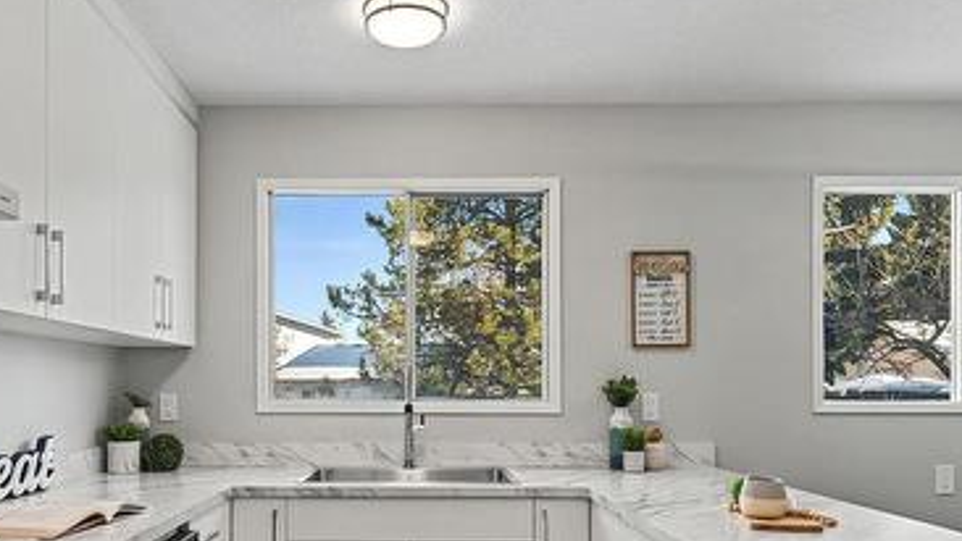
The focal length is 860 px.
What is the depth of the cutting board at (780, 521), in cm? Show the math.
Edges: (738, 517), (836, 519)
Physical size ≈ 21.8 cm
Apparent size = √((836 − 738)² + (519 − 517)²) = 98 px
Distance from the camera = focal length × physical size ÷ apparent size = 860 × 21.8 ÷ 98 = 191.3 cm
